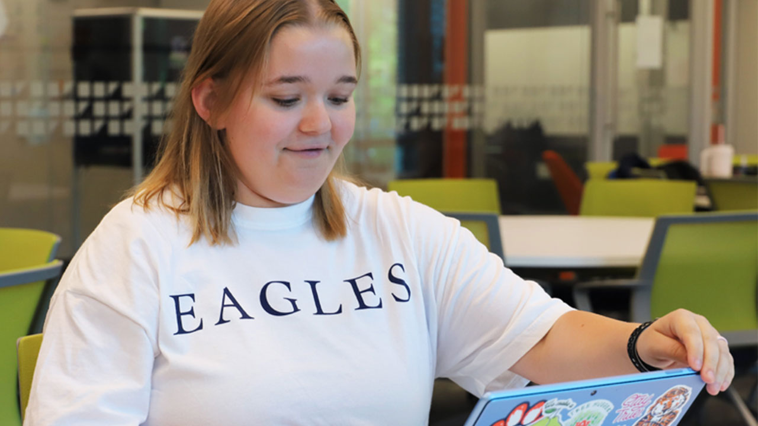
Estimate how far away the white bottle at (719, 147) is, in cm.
542.6
